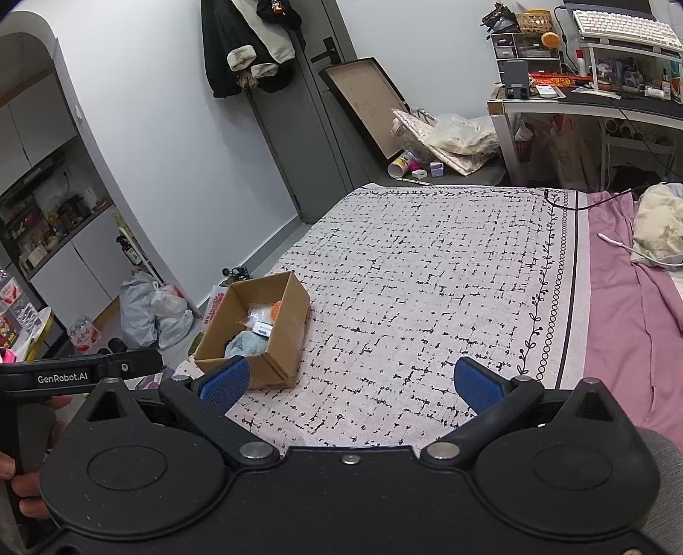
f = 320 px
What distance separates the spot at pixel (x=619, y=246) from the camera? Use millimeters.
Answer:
450 millimeters
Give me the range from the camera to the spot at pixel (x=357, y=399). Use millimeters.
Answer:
428 millimeters
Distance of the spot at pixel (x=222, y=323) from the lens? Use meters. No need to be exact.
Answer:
0.58 meters
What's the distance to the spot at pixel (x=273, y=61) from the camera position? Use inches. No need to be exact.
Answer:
46 inches
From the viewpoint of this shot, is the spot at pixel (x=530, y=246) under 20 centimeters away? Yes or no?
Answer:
No
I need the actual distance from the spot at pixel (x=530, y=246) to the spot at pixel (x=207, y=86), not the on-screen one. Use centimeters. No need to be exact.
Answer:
171 centimeters
